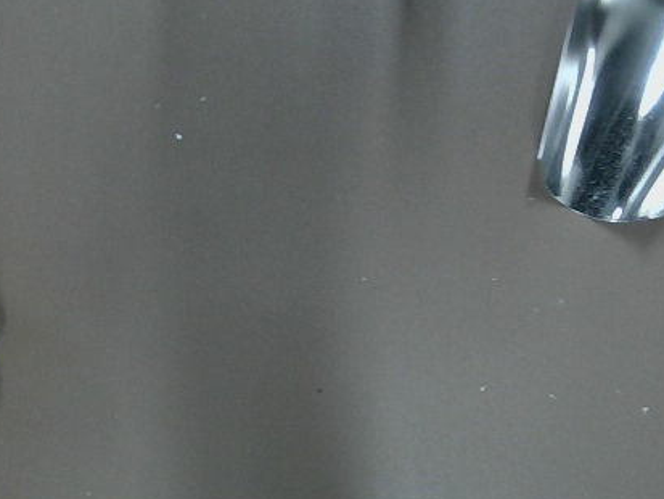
Is the surface at (269, 364) less than 25 cm away from where the picture was taken?
[A] No
[B] Yes
Answer:
[A] No
Depth to the surface at (240, 408), please.
[A] 134.5 cm
[B] 72.2 cm
[C] 250.6 cm
[D] 38.8 cm
Answer:
[D] 38.8 cm
Straight-line distance, the surface at (147, 192) to the surface at (240, 408)?
[A] 12.1 cm
[B] 20.9 cm
Answer:
[A] 12.1 cm
Determine whether the surface at (632, 356) is located at a distance greater than 90 cm from the camera.
[A] Yes
[B] No
Answer:
[B] No
From where this photo was taken, how far away is the surface at (508, 235)?
[A] 37.4 cm
[B] 18.9 cm
[C] 13.5 cm
[D] 26.6 cm
Answer:
[A] 37.4 cm
